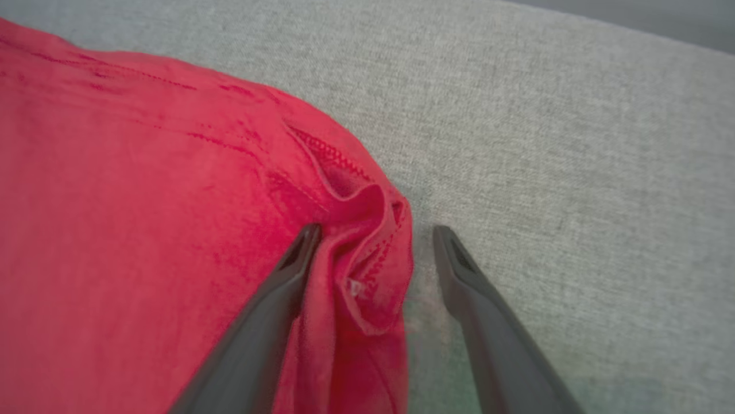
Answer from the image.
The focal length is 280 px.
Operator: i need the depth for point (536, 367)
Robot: 59 mm
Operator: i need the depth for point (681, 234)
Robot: 98 mm
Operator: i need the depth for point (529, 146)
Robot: 113 mm
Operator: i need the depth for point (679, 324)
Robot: 89 mm
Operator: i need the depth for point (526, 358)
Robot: 61 mm
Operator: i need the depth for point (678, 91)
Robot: 110 mm
